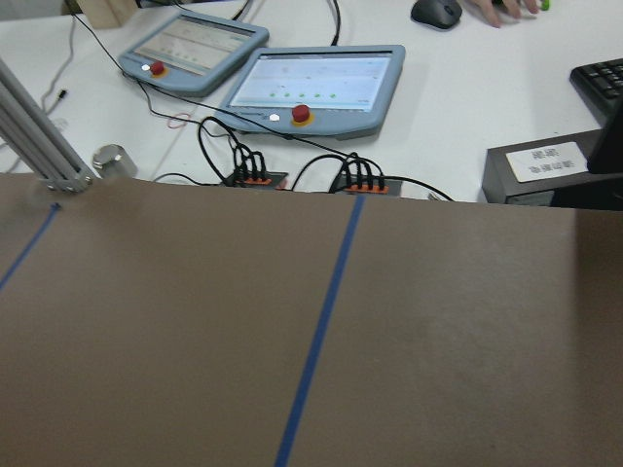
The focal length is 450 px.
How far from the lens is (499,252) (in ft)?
1.40

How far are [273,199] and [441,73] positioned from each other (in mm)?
381

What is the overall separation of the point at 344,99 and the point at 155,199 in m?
0.32

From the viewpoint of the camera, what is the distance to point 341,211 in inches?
19.46

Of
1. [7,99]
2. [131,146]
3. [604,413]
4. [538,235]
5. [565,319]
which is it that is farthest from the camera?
[131,146]

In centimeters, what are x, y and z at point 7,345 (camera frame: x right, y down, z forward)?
(-31.5, 11.8, 46.3)

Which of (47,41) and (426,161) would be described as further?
(47,41)

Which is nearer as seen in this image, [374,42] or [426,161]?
[426,161]

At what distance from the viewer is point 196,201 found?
0.54 metres

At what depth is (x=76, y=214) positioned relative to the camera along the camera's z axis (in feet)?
1.84

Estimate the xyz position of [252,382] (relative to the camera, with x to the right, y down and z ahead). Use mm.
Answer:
(-52, 133, 396)

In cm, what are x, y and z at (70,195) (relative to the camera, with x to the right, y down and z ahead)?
(-31.5, -4.8, 58.6)

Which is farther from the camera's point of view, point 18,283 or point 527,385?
point 18,283

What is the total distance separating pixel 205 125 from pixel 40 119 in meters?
0.27

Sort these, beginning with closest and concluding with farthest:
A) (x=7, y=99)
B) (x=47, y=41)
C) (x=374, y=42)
(x=7, y=99)
(x=374, y=42)
(x=47, y=41)

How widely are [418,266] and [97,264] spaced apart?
0.35 metres

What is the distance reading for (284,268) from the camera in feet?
1.52

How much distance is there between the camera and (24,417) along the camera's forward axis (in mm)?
413

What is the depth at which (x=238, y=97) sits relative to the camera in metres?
0.75

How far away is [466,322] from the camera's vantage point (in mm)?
393

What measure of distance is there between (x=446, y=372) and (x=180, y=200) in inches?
14.13

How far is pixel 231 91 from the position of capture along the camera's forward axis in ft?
2.50

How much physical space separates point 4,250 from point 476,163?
603 mm
